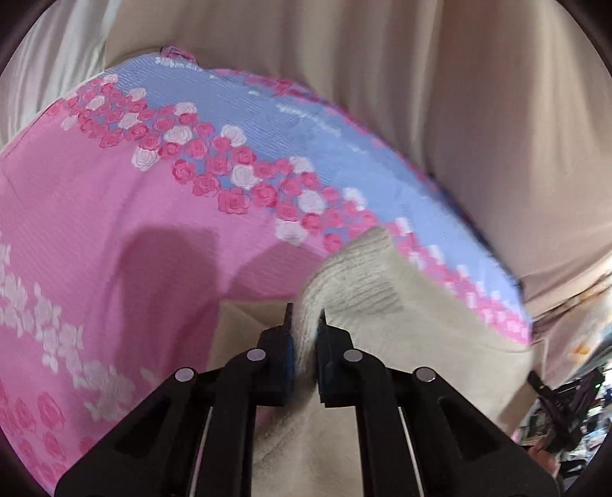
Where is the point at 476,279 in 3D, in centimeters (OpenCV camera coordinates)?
(38.5, 6.8, 42.7)

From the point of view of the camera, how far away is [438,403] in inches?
1.97

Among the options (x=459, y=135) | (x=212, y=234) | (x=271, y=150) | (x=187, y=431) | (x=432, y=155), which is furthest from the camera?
(x=432, y=155)

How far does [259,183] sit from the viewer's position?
258 millimetres

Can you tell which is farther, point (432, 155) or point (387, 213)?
point (432, 155)

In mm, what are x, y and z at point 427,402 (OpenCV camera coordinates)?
(35, 45, 51)

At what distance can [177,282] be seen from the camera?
17.1 cm

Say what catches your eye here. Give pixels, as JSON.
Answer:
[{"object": "cream knitted sweater", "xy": [402, 325]}]

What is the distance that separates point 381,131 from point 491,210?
12.53 inches

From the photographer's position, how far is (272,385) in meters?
0.065

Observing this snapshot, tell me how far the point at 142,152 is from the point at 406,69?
0.424 meters

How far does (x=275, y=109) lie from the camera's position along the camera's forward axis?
332mm

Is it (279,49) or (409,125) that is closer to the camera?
(279,49)

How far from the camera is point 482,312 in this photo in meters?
0.400

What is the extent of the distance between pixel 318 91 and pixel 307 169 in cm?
26.0

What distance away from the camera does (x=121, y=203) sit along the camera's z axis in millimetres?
170

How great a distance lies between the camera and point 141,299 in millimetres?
151

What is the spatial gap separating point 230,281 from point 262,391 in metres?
0.141
